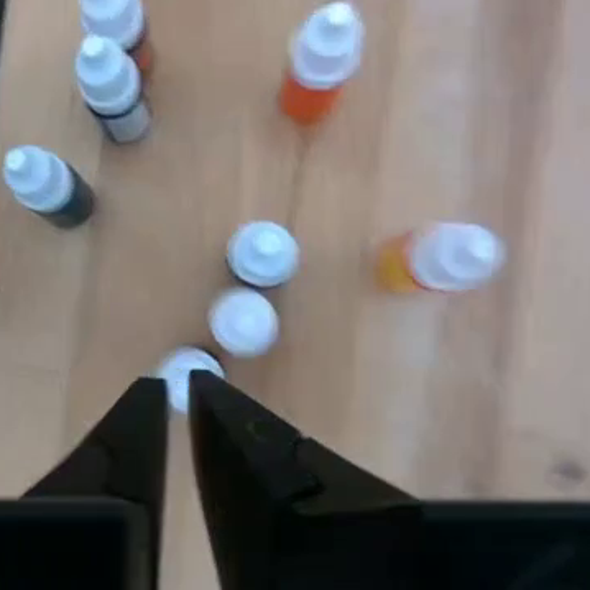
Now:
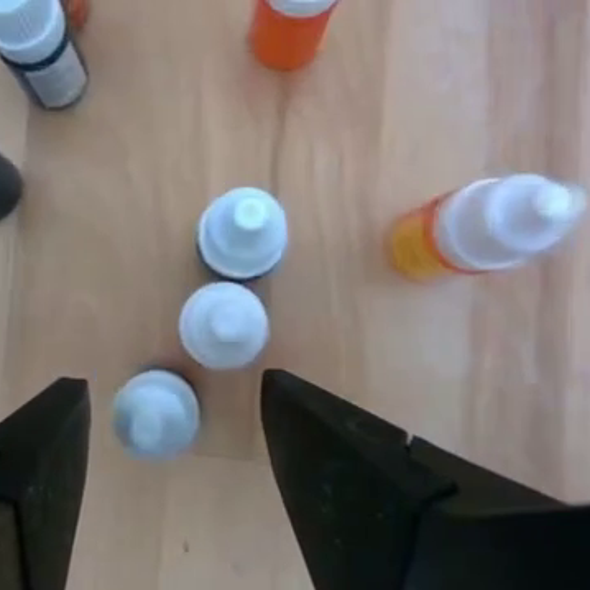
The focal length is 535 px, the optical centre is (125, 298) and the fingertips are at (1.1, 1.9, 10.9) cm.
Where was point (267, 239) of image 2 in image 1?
[280, 260]
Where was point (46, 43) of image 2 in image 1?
[124, 103]
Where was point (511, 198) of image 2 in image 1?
[455, 241]
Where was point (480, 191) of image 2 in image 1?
[436, 233]
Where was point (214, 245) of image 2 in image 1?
[240, 261]
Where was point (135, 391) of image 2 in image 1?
[178, 361]
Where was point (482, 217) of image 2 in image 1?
[436, 252]
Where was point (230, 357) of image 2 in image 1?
[247, 346]
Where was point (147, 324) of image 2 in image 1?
[185, 313]
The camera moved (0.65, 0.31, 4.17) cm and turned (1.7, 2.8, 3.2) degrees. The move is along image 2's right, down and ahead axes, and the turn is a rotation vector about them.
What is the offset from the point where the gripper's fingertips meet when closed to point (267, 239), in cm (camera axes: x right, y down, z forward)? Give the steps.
Same point in image 1: (280, 260)
Lens distortion: small
With the camera's turn undone = (280, 260) rotated by (-1.7, -2.8, -3.2) degrees = (250, 269)
Disparity in y = 269 − 239 = 30 px
Pixels from centre = 269 − 298 = -29 px
Depth = (focal length × move down − pixels from centre × move ahead) / disparity = (535 × 0.31 − (-29) × 4.17) / 30 = (165.85 − (-120.93)) / 30 = 286.78 / 30 = 9.6 cm
Right of the camera = (x − centre x) × depth / focal length = (267 − 125) × 9.6 / 535 = 2.5 cm
Down from the camera = (y − centre y) × depth / focal length = (239 − 298) × 9.6 / 535 = -1.1 cm
Offset = (right, down, depth) − fingertips = (2.5, -1.1, 9.6) − (1.1, 1.9, 10.9) = (1.4, -3.0, -1.3) cm
Between the fingers? no
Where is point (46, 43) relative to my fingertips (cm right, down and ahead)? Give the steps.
Same point in image 1: (124, 103)
Lens distortion: small
With the camera's turn undone = (124, 103) rotated by (-1.7, -2.8, -3.2) degrees = (88, 122)
Disparity in y = 122 − 43 = 79 px
Pixels from centre = 122 − 298 = -176 px
Depth = (focal length × move down − pixels from centre × move ahead) / disparity = (535 × 0.31 − (-176) × 4.17) / 79 = (165.85 − (-733.92)) / 79 = 899.77 / 79 = 11.4 cm
Right of the camera = (x − centre x) × depth / focal length = (46 − 125) × 11.4 / 535 = -1.7 cm
Down from the camera = (y − centre y) × depth / focal length = (43 − 298) × 11.4 / 535 = -5.4 cm
Offset = (right, down, depth) − fingertips = (-1.7, -5.4, 11.4) − (1.1, 1.9, 10.9) = (-2.8, -7.3, 0.5) cm
Between the fingers? no
